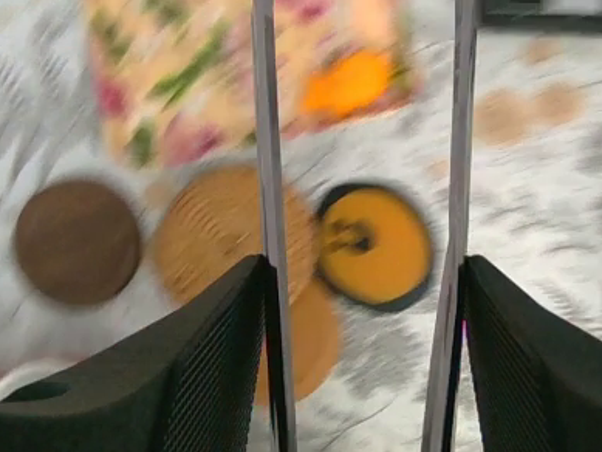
Input: Where, left or right, would the wicker coaster at column 208, row 232 be in a top-bottom flipped copy of the picture? Format: JSON
Output: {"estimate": "left"}
Input: To centre the wicker coaster at column 208, row 232 in the shot, which way should the camera pan, right or left? Format: JSON
Output: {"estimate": "left"}
Input: Say the dark wooden coaster at column 76, row 228 is blown leftward. Does it drift toward the edge or the middle of the image? Format: JSON
Output: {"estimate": "the edge"}
